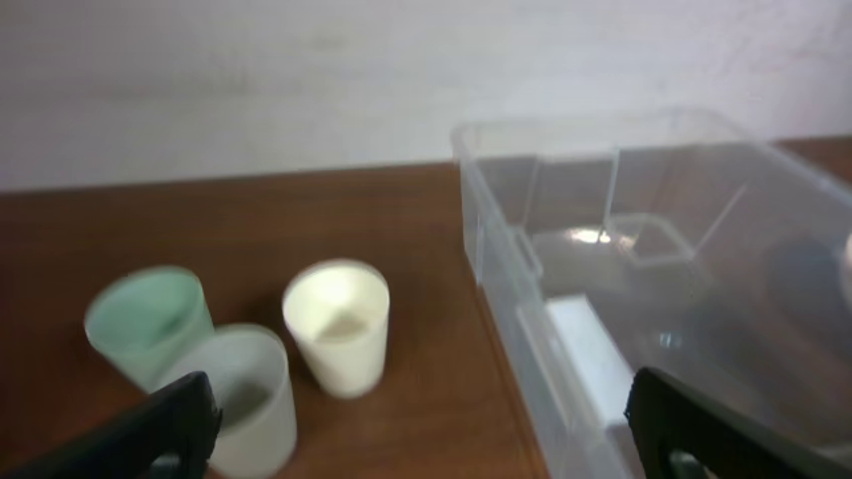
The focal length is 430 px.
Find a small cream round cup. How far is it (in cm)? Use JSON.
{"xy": [336, 304], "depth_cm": 35.7}
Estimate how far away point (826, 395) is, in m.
0.345
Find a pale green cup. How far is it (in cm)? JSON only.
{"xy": [149, 321], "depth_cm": 34.6}
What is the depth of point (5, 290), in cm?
44.0
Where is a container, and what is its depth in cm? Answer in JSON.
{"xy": [658, 230], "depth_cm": 50.2}
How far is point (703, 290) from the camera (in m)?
0.431
